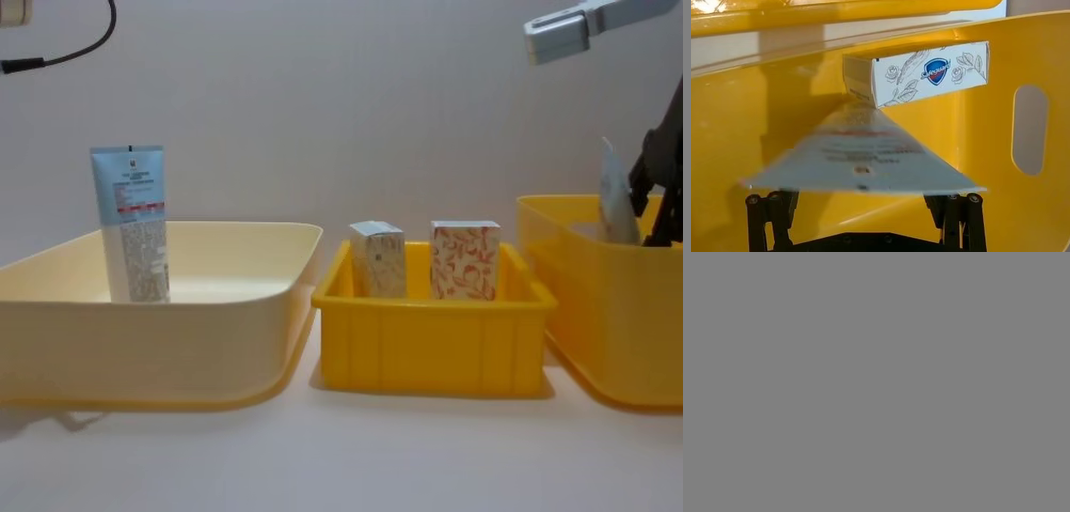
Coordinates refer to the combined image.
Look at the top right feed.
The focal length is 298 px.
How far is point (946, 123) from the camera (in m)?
0.31
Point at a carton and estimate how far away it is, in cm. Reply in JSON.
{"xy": [917, 77], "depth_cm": 20.2}
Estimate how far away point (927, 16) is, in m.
0.26
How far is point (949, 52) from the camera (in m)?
0.20
